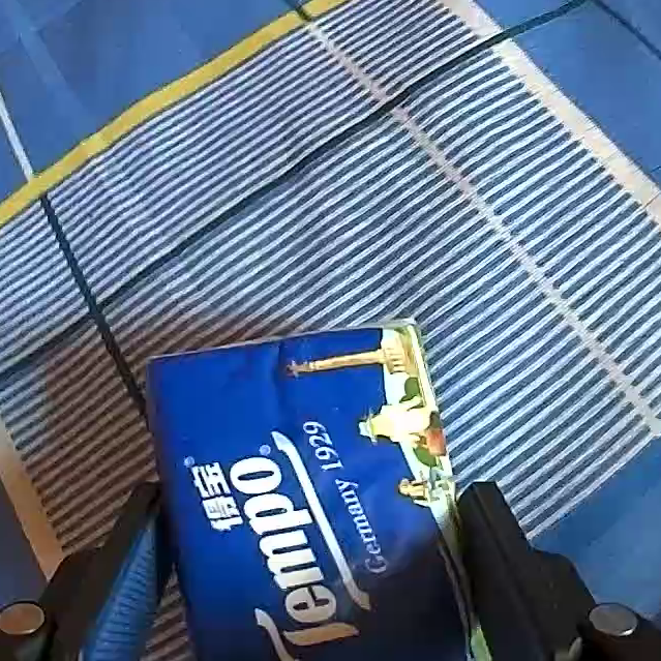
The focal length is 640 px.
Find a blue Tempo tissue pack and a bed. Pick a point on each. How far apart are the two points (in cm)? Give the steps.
Blue Tempo tissue pack: pixel (319, 535), depth ≈ 9.9 cm
Bed: pixel (639, 38), depth ≈ 15.3 cm
Gap in the image plane ≈ 15.0 cm
Depth gap = 15.3 - 9.9 = 5.4 cm
Straight-line distance = √(gap in the image plane² + depth gap²) = √(15.0² + 5.4²) = 15.9 cm
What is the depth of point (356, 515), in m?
0.10
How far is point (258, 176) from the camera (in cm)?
15.7
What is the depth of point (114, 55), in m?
0.18
